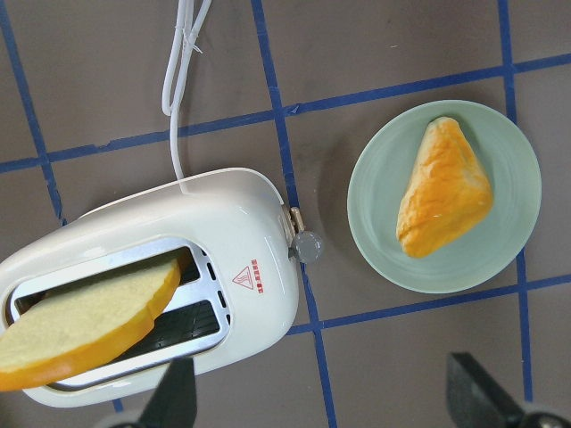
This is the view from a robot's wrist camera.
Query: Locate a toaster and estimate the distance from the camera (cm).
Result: column 240, row 233, 27.9 cm
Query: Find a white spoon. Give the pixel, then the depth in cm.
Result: I'd need a view that shows the white spoon, and this one doesn't.
